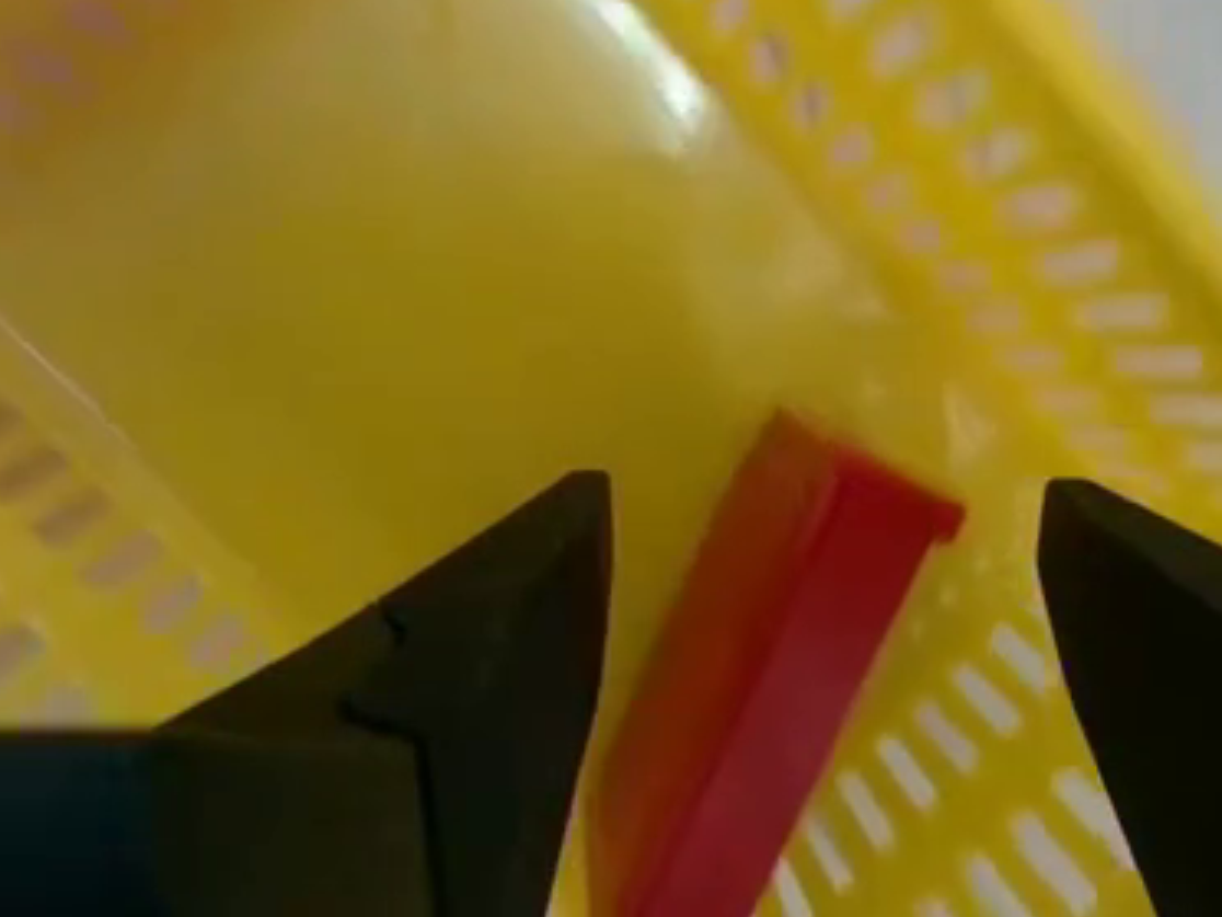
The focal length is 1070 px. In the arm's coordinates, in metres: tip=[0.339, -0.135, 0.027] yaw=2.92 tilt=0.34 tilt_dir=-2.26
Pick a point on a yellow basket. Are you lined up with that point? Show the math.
Yellow basket: at (185, 90)
Spot straight below the gripper: (830, 515)
Gap right in the picture ~ -0.072 m
Gap up in the picture ~ 0.047 m
Picture right, in the arm's axes = (cos(yaw), sin(yaw)) = (cos(2.92), sin(2.92)) = (-0.976, 0.220)
Picture up, in the arm's axes = (-sin(yaw), cos(yaw)) = (-0.220, -0.976)
Move = gap right * picture right + gap up * picture up = -0.072 * (-0.976, 0.220) + 0.047 * (-0.220, -0.976) = (0.060, -0.062) m
New position = tip + move = (0.339, -0.135) + (0.060, -0.062) = (0.399, -0.197) m
Length of the move = sqrt(0.060**2 + (-0.062)**2) = 0.086 m
Lined up (within 0.02 m)? 0.086 >= 0.02, so no
